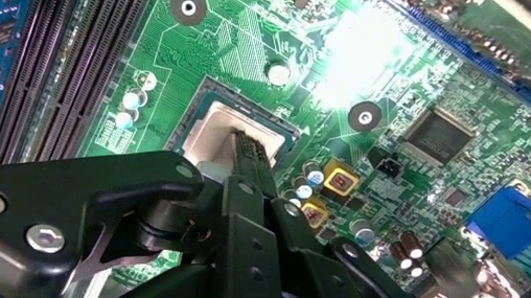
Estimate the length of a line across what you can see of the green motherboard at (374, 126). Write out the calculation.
True size ≈ 15.6 cm
Edge pixels: (139, 30), (509, 181)
Size in the image = √((509 - 139)² + (181 - 30)²) = 400 px
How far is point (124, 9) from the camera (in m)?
0.14
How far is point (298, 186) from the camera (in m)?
0.16
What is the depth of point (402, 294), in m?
0.11
